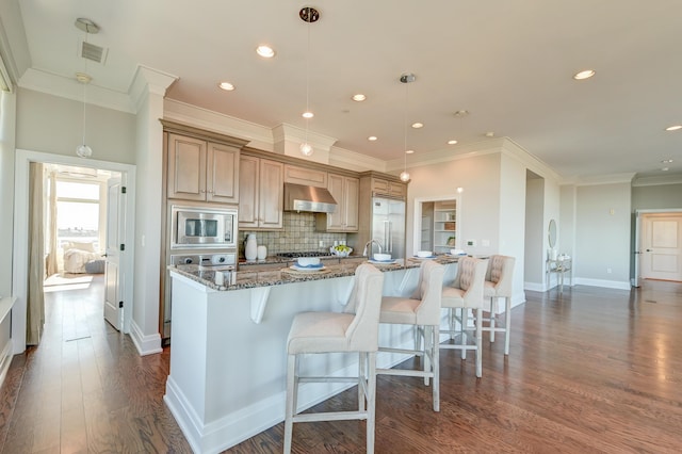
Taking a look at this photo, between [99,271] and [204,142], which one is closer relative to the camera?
[204,142]

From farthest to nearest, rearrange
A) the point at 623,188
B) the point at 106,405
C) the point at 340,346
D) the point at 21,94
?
1. the point at 623,188
2. the point at 21,94
3. the point at 106,405
4. the point at 340,346

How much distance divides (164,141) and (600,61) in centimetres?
427

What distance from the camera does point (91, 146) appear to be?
133 inches

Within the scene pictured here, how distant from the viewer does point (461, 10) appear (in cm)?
212

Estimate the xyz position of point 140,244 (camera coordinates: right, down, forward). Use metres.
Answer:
(-2.23, 0.20, 3.37)

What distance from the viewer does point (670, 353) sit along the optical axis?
346 centimetres

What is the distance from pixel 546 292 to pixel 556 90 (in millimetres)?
5285

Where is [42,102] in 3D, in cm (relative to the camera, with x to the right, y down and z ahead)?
(-312, -129, 316)

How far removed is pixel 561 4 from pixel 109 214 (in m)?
5.28

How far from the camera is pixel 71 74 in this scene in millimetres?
3162

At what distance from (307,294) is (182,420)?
3.68 feet

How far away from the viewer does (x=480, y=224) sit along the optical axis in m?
5.23

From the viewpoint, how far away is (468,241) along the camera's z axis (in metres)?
5.36

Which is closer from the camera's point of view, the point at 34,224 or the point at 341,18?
the point at 341,18

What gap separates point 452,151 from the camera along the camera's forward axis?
555 cm

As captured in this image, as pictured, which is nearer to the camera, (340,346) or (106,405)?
(340,346)

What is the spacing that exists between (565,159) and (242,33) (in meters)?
6.62

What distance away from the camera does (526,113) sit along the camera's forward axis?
3.88 metres

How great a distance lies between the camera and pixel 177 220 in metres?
3.30

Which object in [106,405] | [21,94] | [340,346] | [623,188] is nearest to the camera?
[340,346]

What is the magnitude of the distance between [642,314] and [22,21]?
865cm

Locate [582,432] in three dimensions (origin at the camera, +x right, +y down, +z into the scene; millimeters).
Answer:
(1612, 1370, 2025)
